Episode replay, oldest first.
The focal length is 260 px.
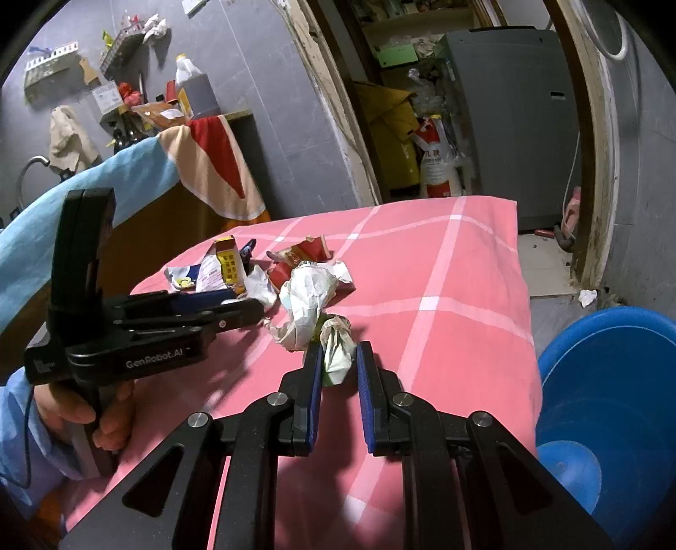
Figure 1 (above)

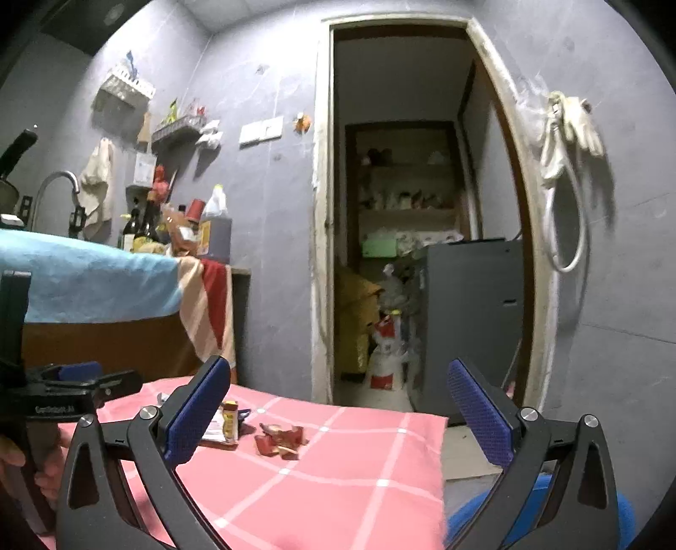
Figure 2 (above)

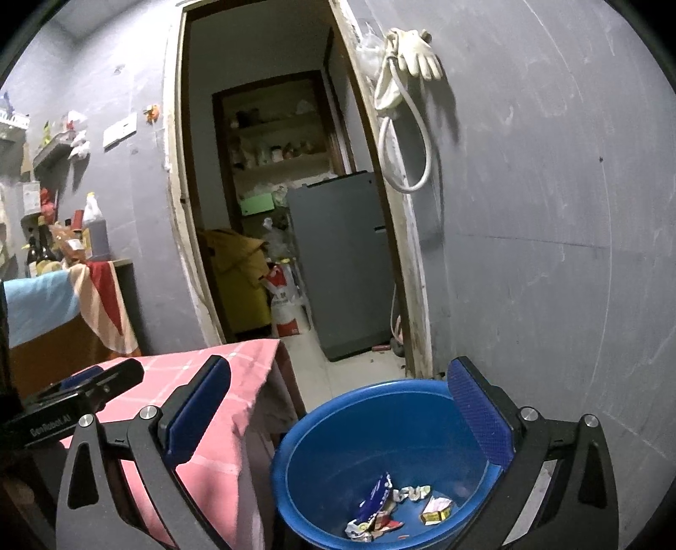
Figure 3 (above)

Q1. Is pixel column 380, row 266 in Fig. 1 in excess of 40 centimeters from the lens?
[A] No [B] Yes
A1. A

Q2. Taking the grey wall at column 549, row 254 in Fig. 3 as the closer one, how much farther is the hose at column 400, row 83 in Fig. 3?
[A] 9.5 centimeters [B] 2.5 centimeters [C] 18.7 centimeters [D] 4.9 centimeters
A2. C

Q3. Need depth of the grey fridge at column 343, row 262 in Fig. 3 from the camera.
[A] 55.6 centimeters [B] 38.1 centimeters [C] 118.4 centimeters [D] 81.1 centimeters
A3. C

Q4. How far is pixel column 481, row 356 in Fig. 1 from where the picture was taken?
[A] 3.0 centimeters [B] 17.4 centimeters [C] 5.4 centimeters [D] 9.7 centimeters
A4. D

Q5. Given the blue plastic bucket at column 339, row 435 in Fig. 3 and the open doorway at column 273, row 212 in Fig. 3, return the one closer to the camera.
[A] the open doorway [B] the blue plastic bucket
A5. B

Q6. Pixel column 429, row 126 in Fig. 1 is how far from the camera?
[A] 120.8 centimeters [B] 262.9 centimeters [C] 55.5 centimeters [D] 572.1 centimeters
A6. A

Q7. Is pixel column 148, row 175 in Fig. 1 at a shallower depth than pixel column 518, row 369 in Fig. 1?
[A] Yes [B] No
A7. B

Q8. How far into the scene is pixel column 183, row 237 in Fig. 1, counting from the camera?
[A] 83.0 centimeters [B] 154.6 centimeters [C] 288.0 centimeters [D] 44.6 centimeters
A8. D

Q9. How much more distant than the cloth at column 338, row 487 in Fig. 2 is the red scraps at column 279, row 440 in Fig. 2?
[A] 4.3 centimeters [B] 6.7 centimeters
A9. B

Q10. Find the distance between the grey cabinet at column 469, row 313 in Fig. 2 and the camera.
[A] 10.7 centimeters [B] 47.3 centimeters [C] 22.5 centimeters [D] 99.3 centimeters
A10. D

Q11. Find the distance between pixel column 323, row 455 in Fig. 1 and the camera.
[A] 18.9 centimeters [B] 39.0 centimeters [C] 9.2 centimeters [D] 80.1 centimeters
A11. C

